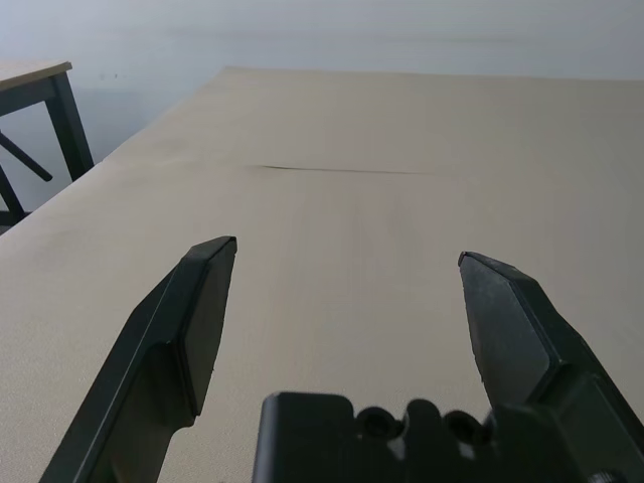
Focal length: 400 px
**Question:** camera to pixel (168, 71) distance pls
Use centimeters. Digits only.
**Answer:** 103.7

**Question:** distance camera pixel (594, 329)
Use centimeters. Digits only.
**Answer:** 22.1

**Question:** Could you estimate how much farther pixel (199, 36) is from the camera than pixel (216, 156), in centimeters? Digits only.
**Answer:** 48.9

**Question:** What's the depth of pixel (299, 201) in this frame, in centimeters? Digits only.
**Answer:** 36.4

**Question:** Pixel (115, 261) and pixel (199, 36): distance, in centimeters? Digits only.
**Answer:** 84.9

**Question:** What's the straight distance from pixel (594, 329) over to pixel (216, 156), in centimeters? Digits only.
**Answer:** 39.9

